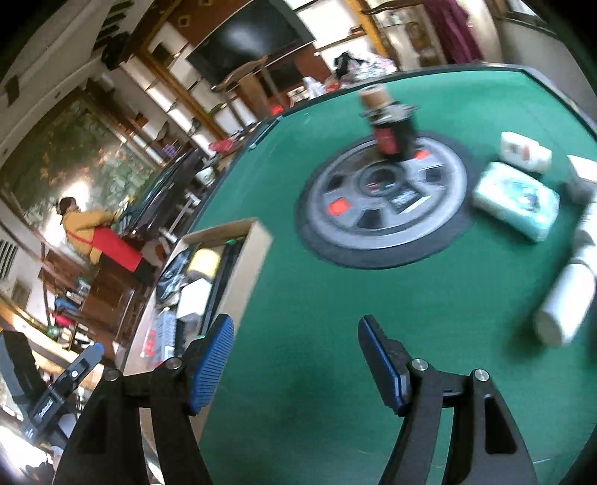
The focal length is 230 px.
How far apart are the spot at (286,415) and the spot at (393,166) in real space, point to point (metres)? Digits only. 0.277
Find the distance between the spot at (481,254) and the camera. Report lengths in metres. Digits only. 0.135
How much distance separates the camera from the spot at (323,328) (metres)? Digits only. 0.183
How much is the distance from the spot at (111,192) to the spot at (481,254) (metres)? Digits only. 3.480
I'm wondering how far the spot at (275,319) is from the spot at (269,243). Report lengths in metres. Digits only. 0.104
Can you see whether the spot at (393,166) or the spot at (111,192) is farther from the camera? spot at (111,192)
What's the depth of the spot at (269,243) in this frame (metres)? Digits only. 0.284
